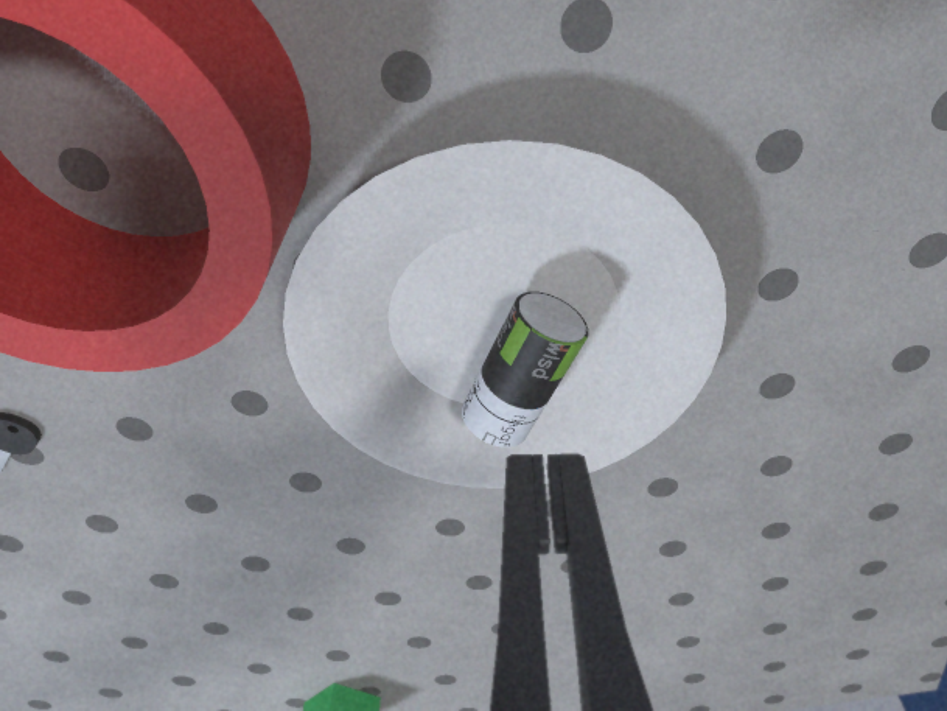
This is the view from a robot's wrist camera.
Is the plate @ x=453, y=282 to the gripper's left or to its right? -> left
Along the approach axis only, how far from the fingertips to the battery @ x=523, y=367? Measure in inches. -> 2.5 inches
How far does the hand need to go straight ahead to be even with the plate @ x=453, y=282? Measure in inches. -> 3.4 inches
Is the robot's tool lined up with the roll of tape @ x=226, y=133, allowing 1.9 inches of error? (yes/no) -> no
